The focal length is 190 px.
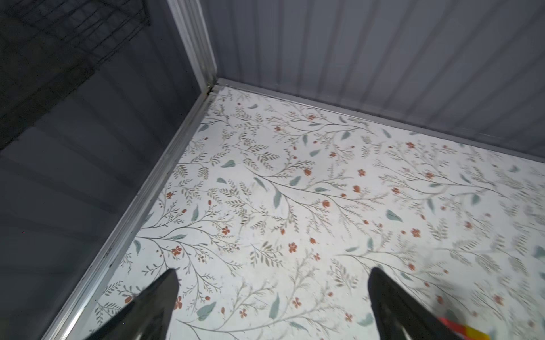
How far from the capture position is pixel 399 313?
0.236ft

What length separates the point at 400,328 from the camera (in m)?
0.07

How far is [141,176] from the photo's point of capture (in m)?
0.44

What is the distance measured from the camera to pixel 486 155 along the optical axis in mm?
440

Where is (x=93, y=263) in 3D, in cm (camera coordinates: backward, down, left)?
(-35.6, 16.2, 33.4)

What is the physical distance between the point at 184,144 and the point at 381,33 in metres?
0.47

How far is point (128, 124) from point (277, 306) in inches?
16.44

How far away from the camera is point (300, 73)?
487mm

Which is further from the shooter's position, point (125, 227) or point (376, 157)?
point (376, 157)

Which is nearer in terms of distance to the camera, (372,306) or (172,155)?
(372,306)

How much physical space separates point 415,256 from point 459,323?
9.3cm

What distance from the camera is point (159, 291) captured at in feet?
0.26

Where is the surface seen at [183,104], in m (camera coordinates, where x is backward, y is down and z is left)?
(-0.513, -0.163, 0.239)

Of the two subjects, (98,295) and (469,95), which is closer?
(98,295)

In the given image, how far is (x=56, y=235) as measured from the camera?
306 millimetres

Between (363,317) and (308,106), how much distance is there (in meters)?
0.43

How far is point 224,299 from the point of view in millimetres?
314

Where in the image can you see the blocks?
[468,333]
